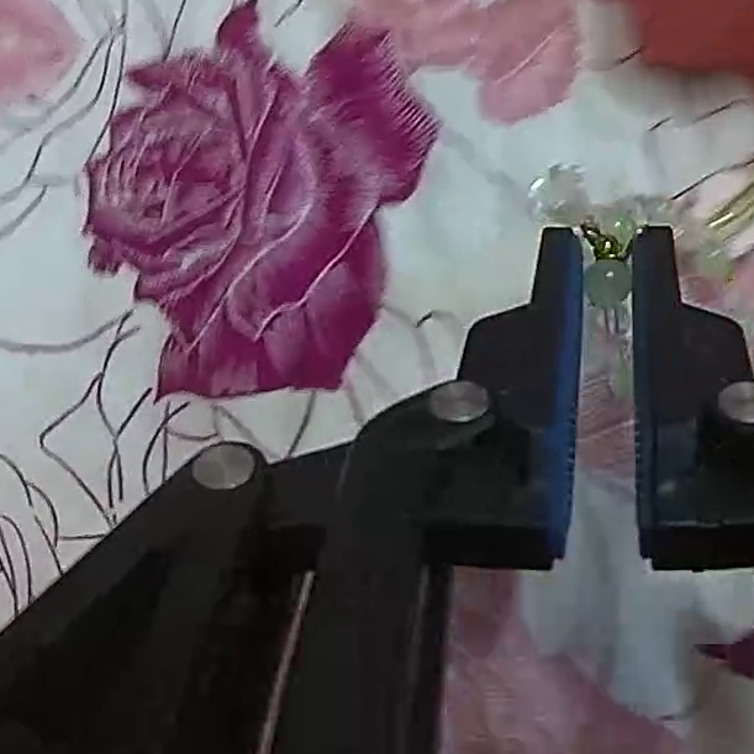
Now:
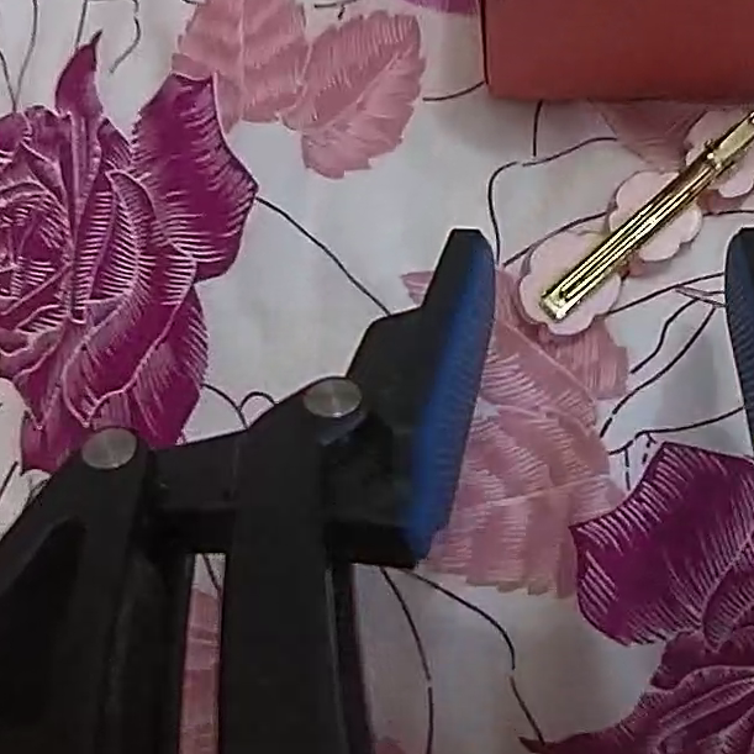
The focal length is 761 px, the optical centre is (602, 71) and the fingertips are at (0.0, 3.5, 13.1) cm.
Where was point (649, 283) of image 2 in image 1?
out of view
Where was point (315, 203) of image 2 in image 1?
[492, 145]
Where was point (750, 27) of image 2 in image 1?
out of view
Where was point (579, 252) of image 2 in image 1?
[735, 189]
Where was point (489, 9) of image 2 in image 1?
out of view
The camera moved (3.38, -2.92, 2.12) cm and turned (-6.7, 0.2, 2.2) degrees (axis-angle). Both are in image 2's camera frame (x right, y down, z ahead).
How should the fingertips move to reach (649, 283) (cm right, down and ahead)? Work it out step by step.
Match in image 1: out of view, so can't triangulate
Estimated depth ≈ 14.5 cm
Right of the camera ≈ 0.9 cm
Down from the camera ≈ 4.2 cm
From the fingertips = (right, down, depth) − fingertips = (0.9, 4.2, 14.5) − (0.0, 3.5, 13.1) = (0.9, 0.7, 1.4) cm
Would closing now pinch that exact spot? maybe
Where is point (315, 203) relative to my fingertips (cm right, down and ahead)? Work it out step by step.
Match in image 1: (492, 145)
Lens distortion: too large to triangulate
Estimated depth ≈ 14.3 cm
Right of the camera ≈ -5.7 cm
Down from the camera ≈ 2.6 cm
From the fingertips = (right, down, depth) − fingertips = (-5.7, 2.6, 14.3) − (0.0, 3.5, 13.1) = (-5.7, -0.9, 1.2) cm
Would closing now pinch that exact spot? no
